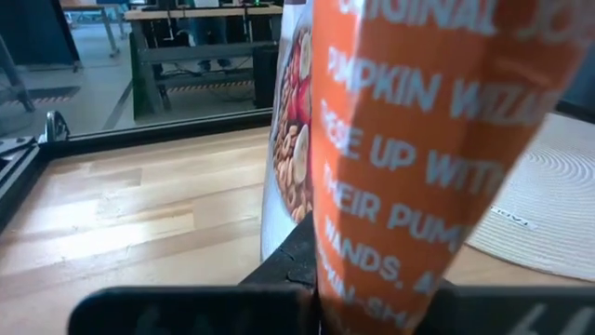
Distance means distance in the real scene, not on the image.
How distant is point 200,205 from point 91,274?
96 mm

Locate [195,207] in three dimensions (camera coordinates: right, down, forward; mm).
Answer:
(-96, 34, 275)

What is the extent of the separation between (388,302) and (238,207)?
235 mm

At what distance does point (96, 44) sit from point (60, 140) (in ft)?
14.457

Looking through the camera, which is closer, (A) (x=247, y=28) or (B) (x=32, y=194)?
(B) (x=32, y=194)

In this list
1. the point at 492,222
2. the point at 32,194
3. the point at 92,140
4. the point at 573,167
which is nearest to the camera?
the point at 492,222

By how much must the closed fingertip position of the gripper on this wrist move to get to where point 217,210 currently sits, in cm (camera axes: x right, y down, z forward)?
(-8.5, 1.7, 16.2)

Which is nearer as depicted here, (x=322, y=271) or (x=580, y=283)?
(x=322, y=271)

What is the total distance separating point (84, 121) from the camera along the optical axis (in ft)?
7.739

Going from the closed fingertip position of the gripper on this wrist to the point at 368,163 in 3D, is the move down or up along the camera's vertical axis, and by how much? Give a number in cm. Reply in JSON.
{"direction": "up", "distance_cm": 2.0}

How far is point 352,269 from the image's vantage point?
0.054 metres

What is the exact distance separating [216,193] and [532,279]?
264 millimetres

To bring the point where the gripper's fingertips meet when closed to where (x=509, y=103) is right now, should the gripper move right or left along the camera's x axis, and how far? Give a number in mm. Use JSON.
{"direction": "right", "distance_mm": 19}

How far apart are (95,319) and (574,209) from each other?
35.5cm

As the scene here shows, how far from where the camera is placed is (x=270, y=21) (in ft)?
8.464

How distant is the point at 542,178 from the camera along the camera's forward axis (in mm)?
309

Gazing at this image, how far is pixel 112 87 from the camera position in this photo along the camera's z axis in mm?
3066

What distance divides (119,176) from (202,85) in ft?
9.575

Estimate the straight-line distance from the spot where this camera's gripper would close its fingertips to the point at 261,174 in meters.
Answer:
0.219

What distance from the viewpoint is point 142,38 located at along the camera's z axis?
2.343m

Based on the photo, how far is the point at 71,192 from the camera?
0.978 ft

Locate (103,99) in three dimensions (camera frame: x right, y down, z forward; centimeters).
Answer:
(-182.9, -66.4, 277.7)

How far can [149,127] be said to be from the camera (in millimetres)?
391

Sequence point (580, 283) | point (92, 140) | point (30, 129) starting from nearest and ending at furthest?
point (580, 283)
point (92, 140)
point (30, 129)

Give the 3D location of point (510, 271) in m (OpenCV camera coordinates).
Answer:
(0.150, 0.071, 0.211)

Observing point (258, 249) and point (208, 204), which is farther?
point (208, 204)

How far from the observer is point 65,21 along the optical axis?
3.341 metres
